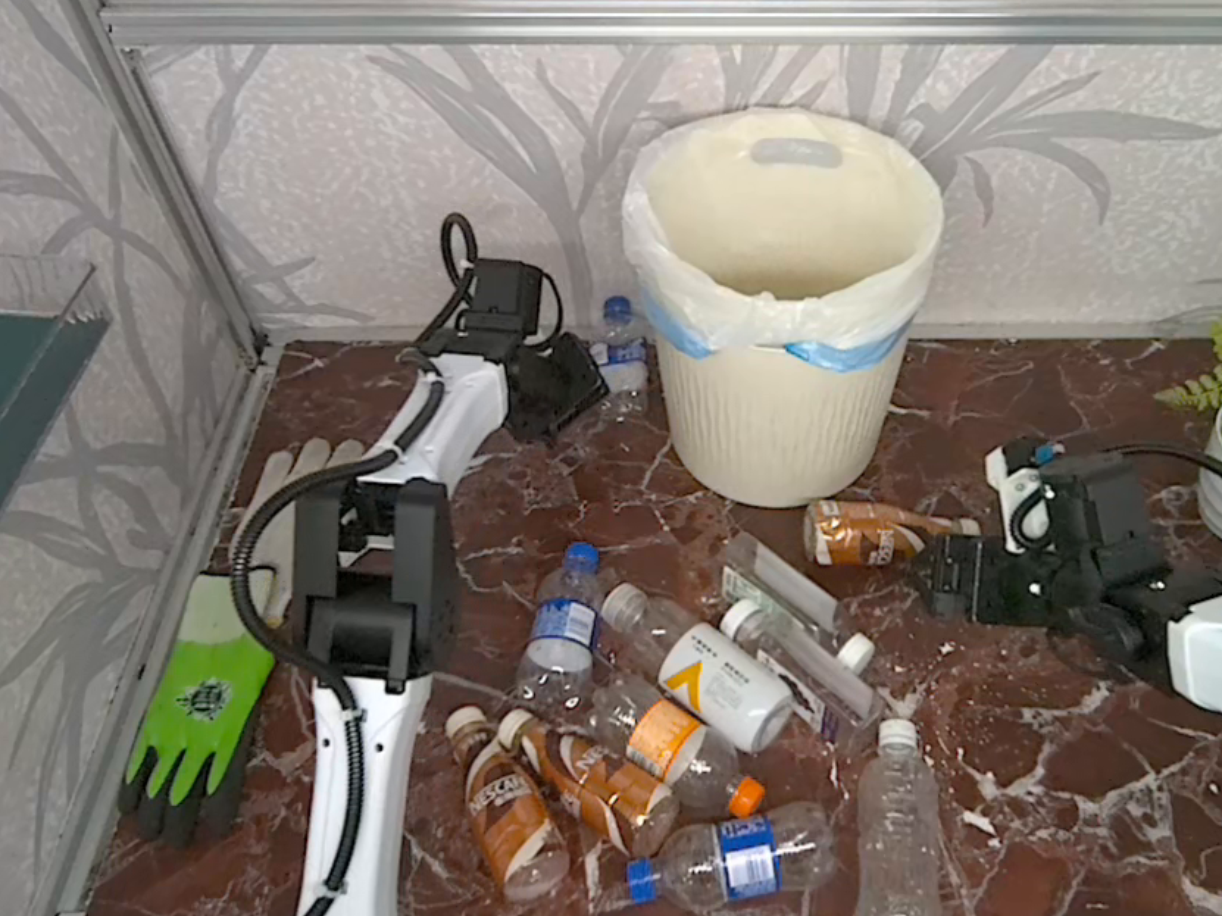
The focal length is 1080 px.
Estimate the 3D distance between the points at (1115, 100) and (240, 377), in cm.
101.2
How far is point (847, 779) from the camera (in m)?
0.91
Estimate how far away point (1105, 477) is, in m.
0.71
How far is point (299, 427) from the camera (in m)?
1.16
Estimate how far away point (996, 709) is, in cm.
95.3
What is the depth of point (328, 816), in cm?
67.0
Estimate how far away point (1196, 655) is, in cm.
63.0
